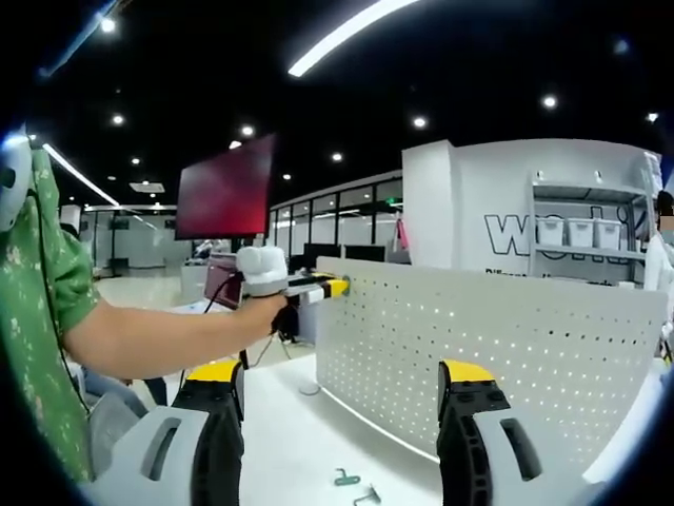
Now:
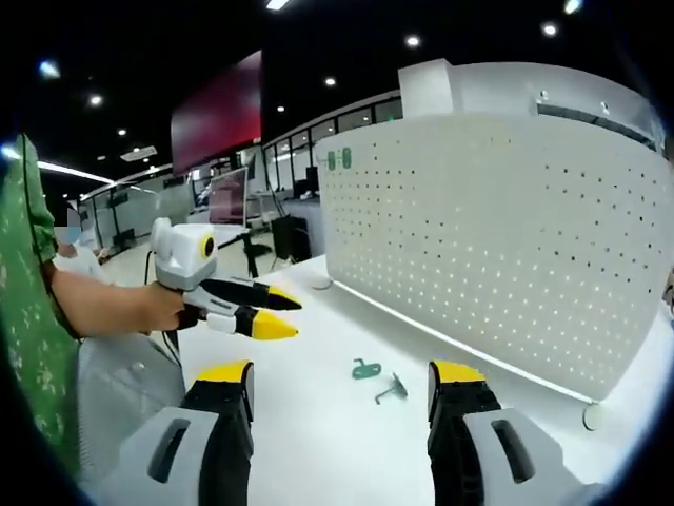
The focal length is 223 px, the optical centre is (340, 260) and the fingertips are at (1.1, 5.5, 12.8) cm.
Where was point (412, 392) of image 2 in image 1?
[385, 500]
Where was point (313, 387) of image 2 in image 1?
[297, 487]
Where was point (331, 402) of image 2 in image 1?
[313, 501]
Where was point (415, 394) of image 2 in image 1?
[388, 501]
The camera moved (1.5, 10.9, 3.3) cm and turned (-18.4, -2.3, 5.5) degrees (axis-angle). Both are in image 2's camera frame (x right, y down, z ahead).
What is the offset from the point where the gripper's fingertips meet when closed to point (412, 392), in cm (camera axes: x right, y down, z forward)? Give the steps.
Match in image 1: (385, 500)
Lens distortion: too large to triangulate
Depth ≈ 26.6 cm
Right of the camera ≈ 10.2 cm
Down from the camera ≈ 18.7 cm
From the fingertips = (right, down, depth) - fingertips = (10.2, 18.7, 26.6) - (1.1, 5.5, 12.8) = (9.1, 13.2, 13.8) cm
Would the fingertips close on that exact spot? no
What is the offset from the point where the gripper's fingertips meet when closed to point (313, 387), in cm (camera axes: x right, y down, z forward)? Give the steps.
Match in image 1: (297, 487)
Lens distortion: too large to triangulate
Depth ≈ 29.1 cm
Right of the camera ≈ -4.1 cm
Down from the camera ≈ 18.8 cm
From the fingertips = (right, down, depth) - fingertips = (-4.1, 18.8, 29.1) - (1.1, 5.5, 12.8) = (-5.2, 13.3, 16.3) cm
Would the fingertips close on that exact spot? no
